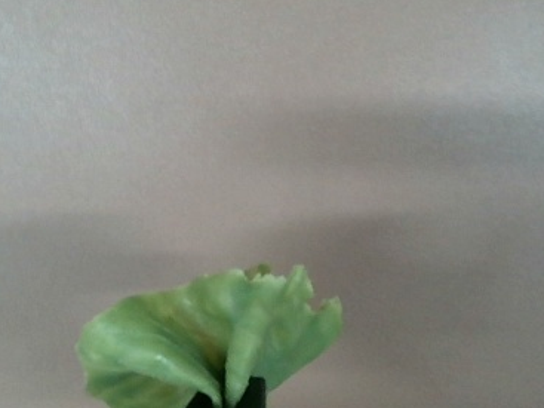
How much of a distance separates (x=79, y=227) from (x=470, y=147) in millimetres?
196

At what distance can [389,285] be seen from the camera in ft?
0.96

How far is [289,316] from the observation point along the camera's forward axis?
0.15 m

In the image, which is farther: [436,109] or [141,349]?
[436,109]

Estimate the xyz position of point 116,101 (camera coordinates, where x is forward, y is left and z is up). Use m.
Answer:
(0.272, 0.074, 0.048)

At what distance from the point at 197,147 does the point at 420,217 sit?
11.5 cm

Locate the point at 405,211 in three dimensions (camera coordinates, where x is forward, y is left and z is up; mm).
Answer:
(287, -66, -4)

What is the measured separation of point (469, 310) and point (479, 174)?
7.0 cm

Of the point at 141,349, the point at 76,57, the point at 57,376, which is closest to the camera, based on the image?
the point at 141,349

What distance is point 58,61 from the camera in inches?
10.53

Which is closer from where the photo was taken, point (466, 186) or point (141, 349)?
point (141, 349)

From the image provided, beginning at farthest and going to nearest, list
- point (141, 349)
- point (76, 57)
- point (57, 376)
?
1. point (57, 376)
2. point (76, 57)
3. point (141, 349)

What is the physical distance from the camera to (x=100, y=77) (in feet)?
0.88

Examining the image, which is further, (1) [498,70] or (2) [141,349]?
(1) [498,70]

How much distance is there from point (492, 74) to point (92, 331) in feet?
0.74

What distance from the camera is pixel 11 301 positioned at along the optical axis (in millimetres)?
282

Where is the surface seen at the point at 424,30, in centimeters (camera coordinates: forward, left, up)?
(27.5, -7.3, 8.3)

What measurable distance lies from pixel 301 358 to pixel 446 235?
0.531ft

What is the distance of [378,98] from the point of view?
0.28 metres

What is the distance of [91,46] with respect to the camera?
267mm

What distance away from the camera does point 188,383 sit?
136 millimetres

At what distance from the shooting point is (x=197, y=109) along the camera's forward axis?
0.899ft

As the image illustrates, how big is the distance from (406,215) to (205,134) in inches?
4.22
